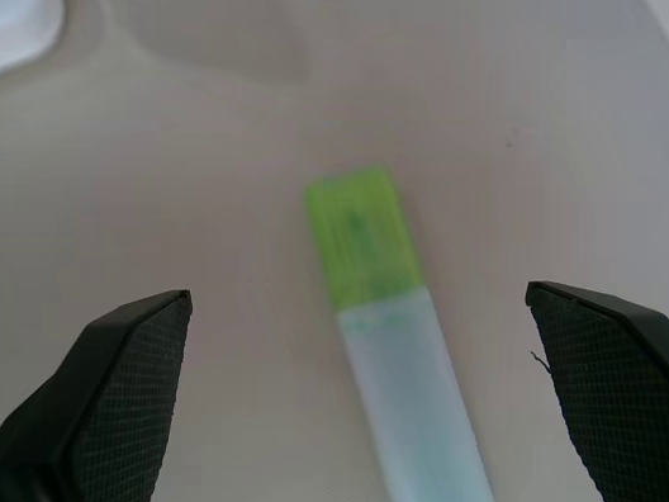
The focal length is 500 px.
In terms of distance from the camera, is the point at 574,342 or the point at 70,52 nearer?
the point at 574,342

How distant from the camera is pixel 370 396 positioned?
0.451 ft

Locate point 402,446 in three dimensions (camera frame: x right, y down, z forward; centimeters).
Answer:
(1.8, 5.4, 13.6)

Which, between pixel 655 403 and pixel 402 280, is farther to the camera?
pixel 402 280

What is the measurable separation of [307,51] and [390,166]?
1.82 inches

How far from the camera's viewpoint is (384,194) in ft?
0.491

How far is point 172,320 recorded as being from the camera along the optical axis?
0.090m

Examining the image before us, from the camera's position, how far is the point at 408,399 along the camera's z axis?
0.139 m

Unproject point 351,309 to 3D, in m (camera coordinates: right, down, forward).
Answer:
(0.005, 0.017, 0.141)

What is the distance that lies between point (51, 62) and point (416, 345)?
0.451 feet

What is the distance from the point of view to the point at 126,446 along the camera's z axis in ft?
0.215

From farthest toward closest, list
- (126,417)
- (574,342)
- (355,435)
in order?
(355,435)
(574,342)
(126,417)

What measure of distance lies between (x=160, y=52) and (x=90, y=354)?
117 millimetres

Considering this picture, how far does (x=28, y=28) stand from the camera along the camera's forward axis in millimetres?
144

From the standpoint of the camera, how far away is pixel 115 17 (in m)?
0.154

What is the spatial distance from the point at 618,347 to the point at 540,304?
24mm

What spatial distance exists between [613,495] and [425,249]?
83 millimetres

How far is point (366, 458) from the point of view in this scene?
0.133m

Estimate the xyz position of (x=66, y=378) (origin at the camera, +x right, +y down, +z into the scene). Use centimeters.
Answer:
(-3.5, 1.7, 6.3)

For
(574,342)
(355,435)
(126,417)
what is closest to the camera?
(126,417)

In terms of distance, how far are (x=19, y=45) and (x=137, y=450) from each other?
0.434 ft

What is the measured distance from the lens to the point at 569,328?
0.289 feet

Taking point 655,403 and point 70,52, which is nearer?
point 655,403
